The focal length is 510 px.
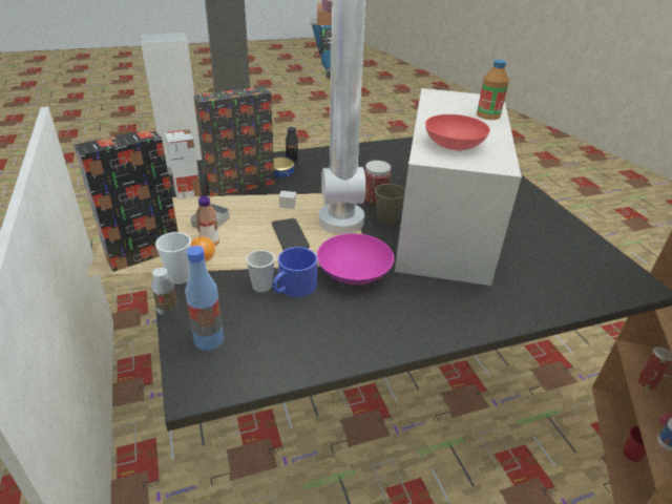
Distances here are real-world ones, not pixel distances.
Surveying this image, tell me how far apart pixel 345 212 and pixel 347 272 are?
20.2 centimetres

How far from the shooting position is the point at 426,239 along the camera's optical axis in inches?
47.76

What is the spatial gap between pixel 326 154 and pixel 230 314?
0.846 meters

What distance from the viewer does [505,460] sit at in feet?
5.231

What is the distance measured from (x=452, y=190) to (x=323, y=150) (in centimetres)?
80.1

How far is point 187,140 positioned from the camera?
4.706 ft

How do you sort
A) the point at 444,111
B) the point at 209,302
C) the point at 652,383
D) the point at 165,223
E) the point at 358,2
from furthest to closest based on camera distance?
the point at 652,383
the point at 444,111
the point at 165,223
the point at 358,2
the point at 209,302

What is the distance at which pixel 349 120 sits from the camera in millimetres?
1259

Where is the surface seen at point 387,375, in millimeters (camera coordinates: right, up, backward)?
(106, -251, -1046)

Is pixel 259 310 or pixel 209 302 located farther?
pixel 259 310

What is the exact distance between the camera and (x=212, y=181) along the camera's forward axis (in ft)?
4.973

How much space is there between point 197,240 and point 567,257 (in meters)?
0.957

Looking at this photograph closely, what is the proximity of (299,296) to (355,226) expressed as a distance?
0.302 m

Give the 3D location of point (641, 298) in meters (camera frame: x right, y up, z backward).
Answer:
(0.733, -0.112, -1.235)

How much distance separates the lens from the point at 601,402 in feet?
5.839

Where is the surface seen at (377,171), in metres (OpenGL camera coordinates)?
(0.119, 0.231, -1.477)

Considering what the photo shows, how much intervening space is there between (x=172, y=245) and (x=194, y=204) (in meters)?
0.318

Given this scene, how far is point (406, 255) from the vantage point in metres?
1.250

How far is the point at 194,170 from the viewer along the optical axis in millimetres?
1493

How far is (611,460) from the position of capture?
1.602 metres

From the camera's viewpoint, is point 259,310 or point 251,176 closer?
point 259,310

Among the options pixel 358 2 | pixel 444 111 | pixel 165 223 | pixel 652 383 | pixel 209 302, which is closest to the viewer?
pixel 209 302
